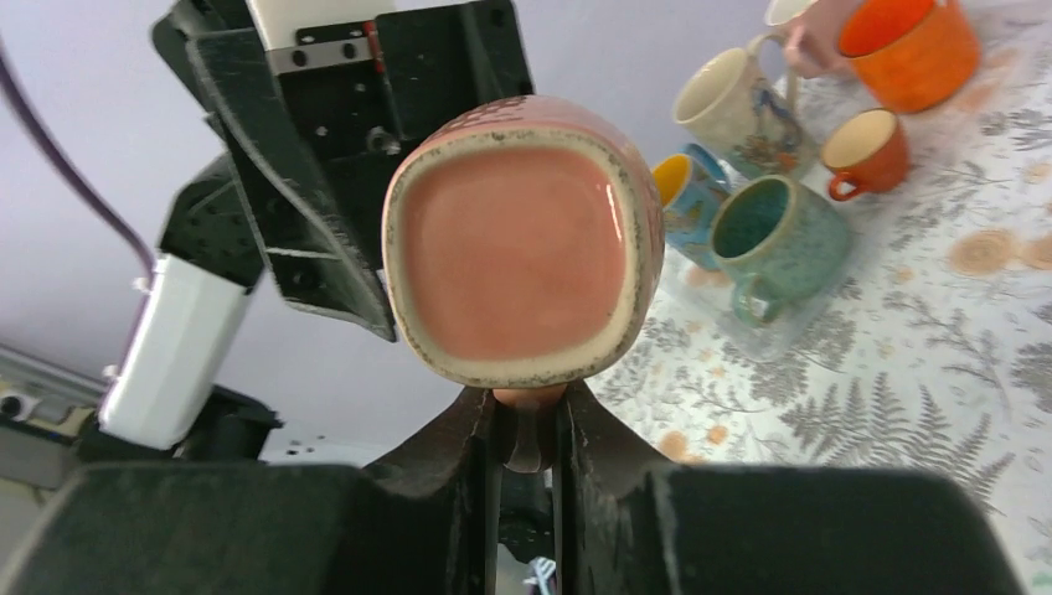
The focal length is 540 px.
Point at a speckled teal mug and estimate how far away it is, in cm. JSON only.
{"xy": [779, 228], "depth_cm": 44.2}
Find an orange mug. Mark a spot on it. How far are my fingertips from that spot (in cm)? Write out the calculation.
Where the fingertips would meet: pixel (528, 369), depth ≈ 14.9 cm
Orange mug: pixel (867, 148), depth ≈ 45.0 cm
Forward = object depth - fingertip depth = 45.0 - 14.9 = 30.1 cm
Right of the fingertips ≈ 28.6 cm
Down from the fingertips ≈ -15.0 cm
Straight-line distance = sqrt(forward^2 + right^2 + down^2) = sqrt(30.1^2 + 28.6^2 + (-15.0)^2) = 44.1 cm
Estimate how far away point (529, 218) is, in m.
0.097
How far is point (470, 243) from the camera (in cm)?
9.8
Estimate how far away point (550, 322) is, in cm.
10.1
